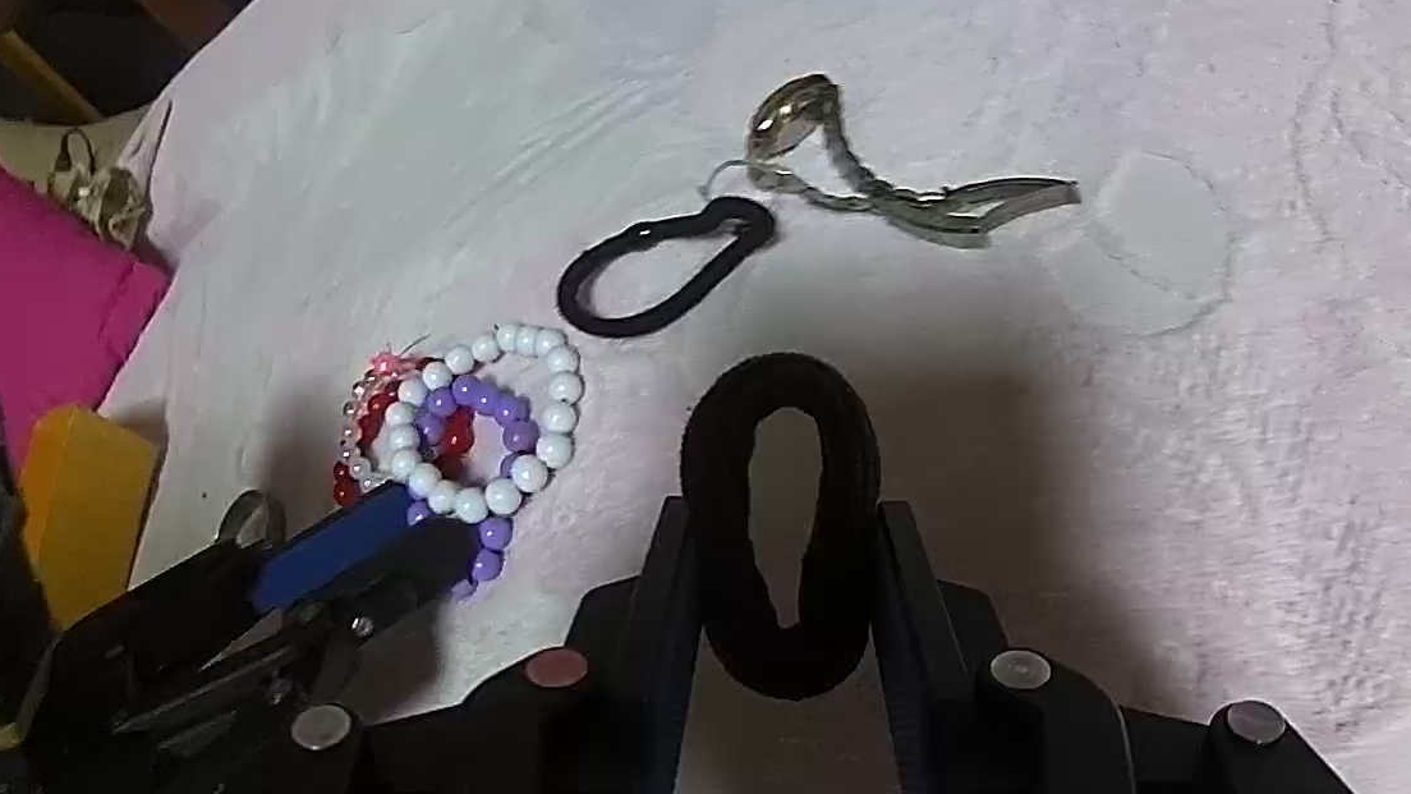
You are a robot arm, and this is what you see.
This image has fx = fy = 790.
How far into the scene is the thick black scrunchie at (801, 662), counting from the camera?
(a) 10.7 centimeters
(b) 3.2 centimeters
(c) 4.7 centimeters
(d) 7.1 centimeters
(a)

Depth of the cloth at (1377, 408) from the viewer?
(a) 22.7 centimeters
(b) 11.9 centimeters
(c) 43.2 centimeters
(b)

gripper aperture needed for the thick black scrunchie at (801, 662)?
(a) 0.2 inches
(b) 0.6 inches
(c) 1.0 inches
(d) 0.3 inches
(c)

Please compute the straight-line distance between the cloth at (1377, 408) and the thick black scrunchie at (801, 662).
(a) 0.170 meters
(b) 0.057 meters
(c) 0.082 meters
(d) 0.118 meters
(d)

